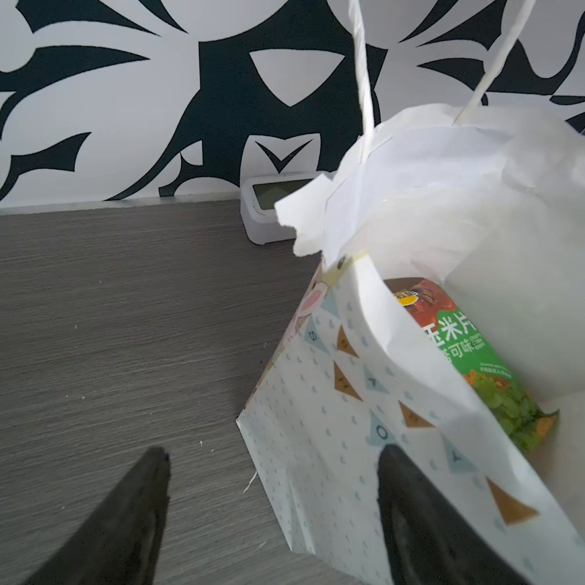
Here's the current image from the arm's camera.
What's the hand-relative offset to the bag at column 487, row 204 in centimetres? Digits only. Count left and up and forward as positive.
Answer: (-15.0, 3.1, 15.6)
